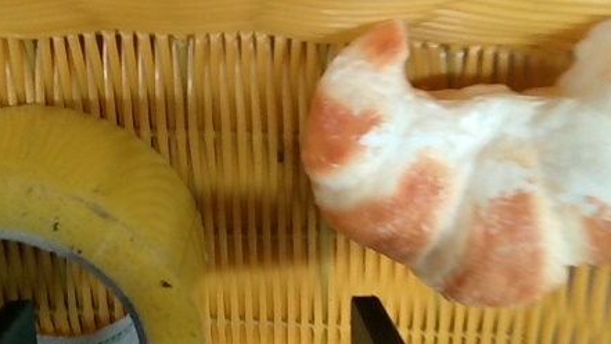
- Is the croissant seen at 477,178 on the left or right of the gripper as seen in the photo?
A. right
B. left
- A
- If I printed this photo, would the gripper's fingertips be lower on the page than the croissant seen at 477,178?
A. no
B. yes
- B
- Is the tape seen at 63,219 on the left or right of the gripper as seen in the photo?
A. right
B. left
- B
